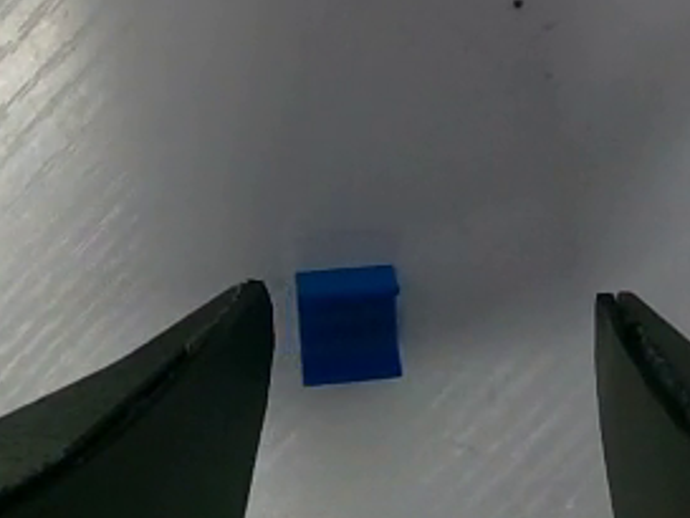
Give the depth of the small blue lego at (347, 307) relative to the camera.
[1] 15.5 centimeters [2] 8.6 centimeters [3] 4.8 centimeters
1
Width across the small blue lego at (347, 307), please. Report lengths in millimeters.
15 millimeters
